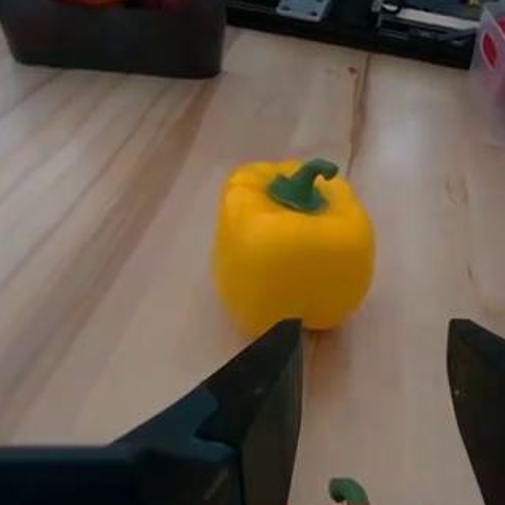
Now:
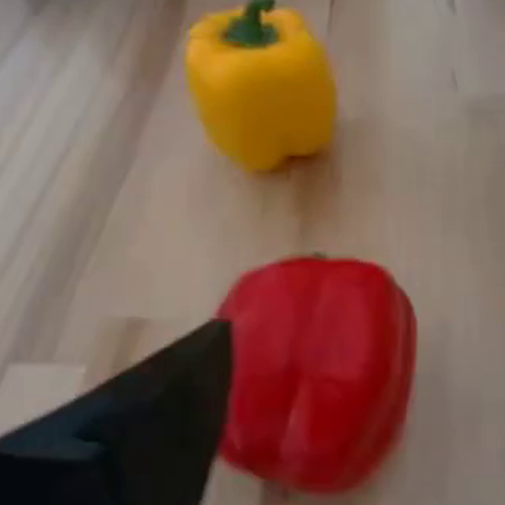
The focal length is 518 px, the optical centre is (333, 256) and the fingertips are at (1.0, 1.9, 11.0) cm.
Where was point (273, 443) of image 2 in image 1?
out of view
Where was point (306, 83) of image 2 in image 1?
[348, 260]
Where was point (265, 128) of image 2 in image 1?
[291, 295]
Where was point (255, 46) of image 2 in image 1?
[302, 210]
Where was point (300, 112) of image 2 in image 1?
[332, 287]
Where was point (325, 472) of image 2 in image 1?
out of view
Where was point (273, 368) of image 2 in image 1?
out of view
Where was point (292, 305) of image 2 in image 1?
out of view
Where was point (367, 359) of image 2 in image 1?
out of view
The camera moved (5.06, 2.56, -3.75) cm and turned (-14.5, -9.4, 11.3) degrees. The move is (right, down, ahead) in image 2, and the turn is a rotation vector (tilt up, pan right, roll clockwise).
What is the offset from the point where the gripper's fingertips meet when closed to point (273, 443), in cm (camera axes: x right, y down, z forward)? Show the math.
Match in image 1: out of view, so can't triangulate
Estimated depth ≈ 15.9 cm
Right of the camera = (x - centre x) * depth / focal length = (273 - 333) * 15.9 / 518 = -1.8 cm
Down from the camera = (y - centre y) * depth / focal length = (443 - 256) * 15.9 / 518 = 5.7 cm
Offset = (right, down, depth) - fingertips = (-1.8, 5.7, 15.9) - (1.0, 1.9, 11.0) = (-2.8, 3.8, 4.9) cm
Is that point where the fingertips would close? no
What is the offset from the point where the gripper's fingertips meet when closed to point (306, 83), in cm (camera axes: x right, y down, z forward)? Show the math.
Match in image 1: (348, 260)
Lens distortion: small
With the camera's turn undone = (348, 260) rotated by (14.5, 9.4, -11.3) degrees = (423, 114)
Parallax in x = 423 - 306 = 117 px
Pixels from centre = 423 - 333 = 90 px
Depth = (focal length * move right - pixels from centre * move ahead) / parallax = (518 * 5.06 - 90 * (-3.75)) / 117 = (2621.08 - (-337.5)) / 117 = 2958.58 / 117 = 25.3 cm
Right of the camera = (x - centre x) * depth / focal length = (306 - 333) * 25.3 / 518 = -1.3 cm
Down from the camera = (y - centre y) * depth / focal length = (83 - 256) * 25.3 / 518 = -8.4 cm
Offset = (right, down, depth) - fingertips = (-1.3, -8.4, 25.3) - (1.0, 1.9, 11.0) = (-2.3, -10.3, 14.3) cm
Is that point where the fingertips would close? no
